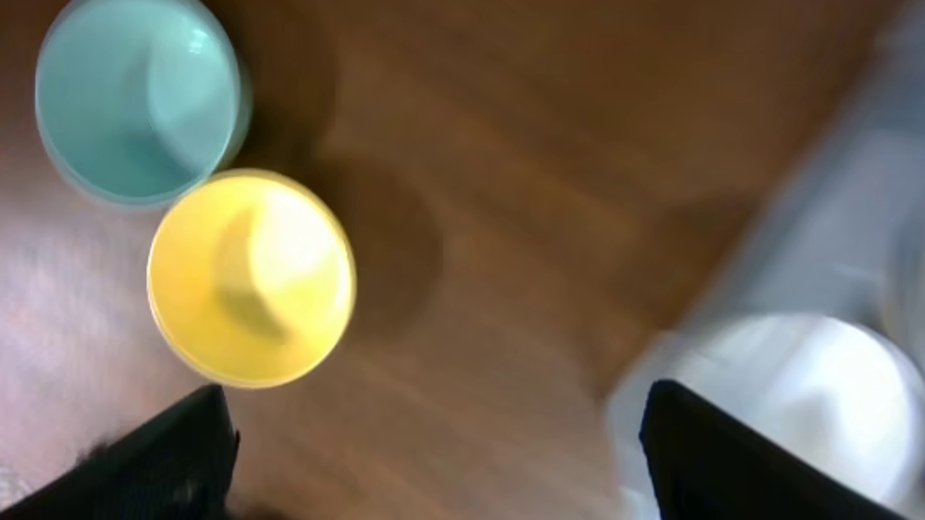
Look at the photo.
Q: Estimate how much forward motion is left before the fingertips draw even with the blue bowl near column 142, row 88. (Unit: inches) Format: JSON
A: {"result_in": 10.8}
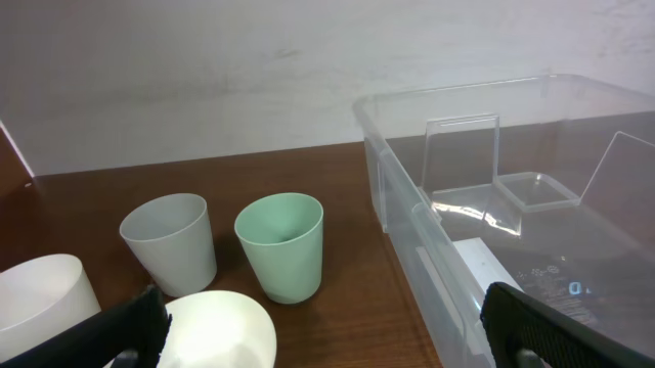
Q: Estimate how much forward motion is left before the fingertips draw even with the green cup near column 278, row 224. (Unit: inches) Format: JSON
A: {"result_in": 8.4}
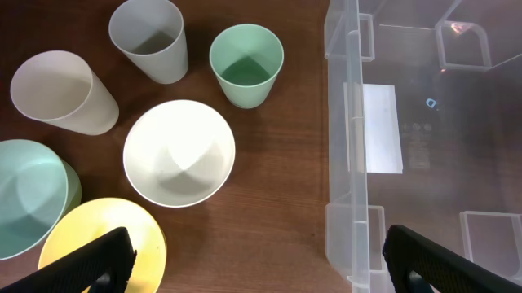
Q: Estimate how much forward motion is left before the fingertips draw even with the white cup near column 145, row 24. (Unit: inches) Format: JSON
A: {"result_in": 11.0}
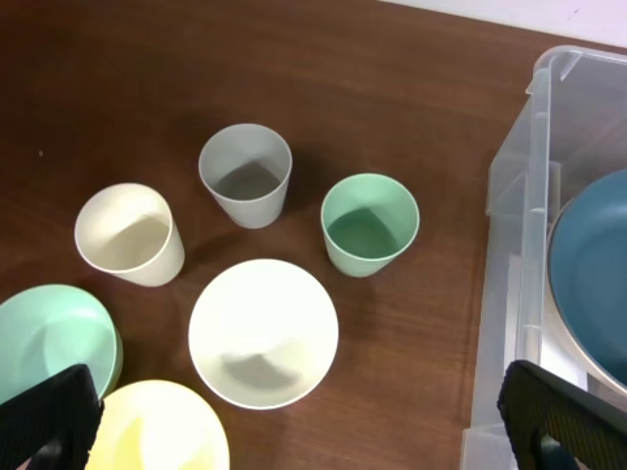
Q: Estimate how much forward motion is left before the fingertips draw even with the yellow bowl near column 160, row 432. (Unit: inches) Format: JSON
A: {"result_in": 6.8}
